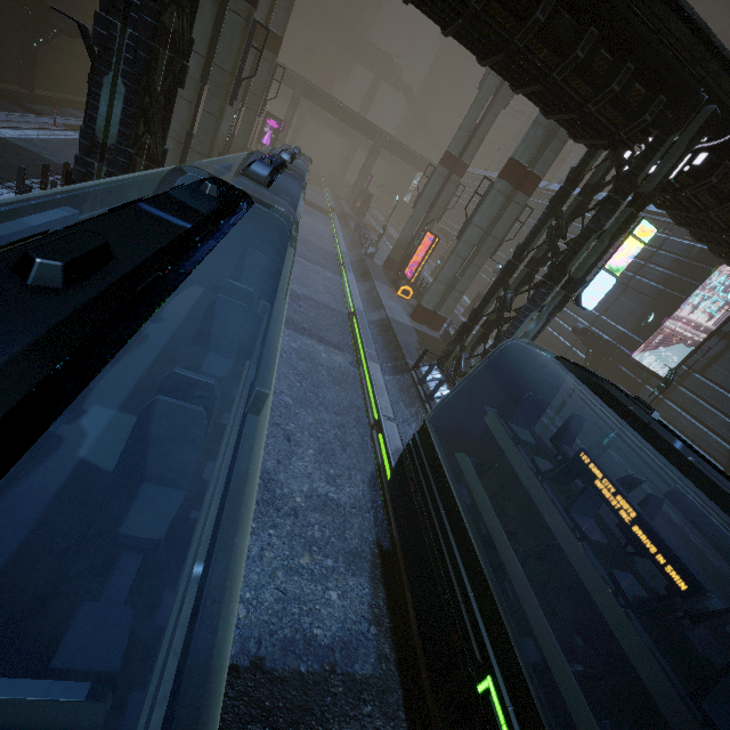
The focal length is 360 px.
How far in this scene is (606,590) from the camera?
426cm

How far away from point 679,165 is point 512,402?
963cm

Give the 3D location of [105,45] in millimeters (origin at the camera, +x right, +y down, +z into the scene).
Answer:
(-5743, -7081, 8078)

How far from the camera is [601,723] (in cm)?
414

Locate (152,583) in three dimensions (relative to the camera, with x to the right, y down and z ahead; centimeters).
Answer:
(-239, 245, 410)

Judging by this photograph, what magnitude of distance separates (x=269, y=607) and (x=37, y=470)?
547 cm

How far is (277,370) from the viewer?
43.7 feet

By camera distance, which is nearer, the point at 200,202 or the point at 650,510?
the point at 200,202

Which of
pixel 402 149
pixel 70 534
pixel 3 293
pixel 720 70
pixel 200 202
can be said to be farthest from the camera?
pixel 402 149

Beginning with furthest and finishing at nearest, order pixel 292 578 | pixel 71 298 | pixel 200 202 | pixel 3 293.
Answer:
pixel 292 578 → pixel 200 202 → pixel 71 298 → pixel 3 293

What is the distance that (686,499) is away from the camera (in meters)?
5.66

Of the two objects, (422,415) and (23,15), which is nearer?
(422,415)

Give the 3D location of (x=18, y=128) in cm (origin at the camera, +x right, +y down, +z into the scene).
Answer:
(-1618, -1106, 1706)

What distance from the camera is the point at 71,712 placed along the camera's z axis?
1.44 metres

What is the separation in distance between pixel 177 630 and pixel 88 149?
11.3 m

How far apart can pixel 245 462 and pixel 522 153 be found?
65.4 ft

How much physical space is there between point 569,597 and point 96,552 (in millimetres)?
7763

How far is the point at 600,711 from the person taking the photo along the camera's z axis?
17.9 ft

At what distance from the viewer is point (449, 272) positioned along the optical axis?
21.8m

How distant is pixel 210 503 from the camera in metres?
2.95

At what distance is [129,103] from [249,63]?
67.4 feet

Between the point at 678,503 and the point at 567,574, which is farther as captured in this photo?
the point at 567,574

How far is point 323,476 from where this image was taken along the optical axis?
33.3ft
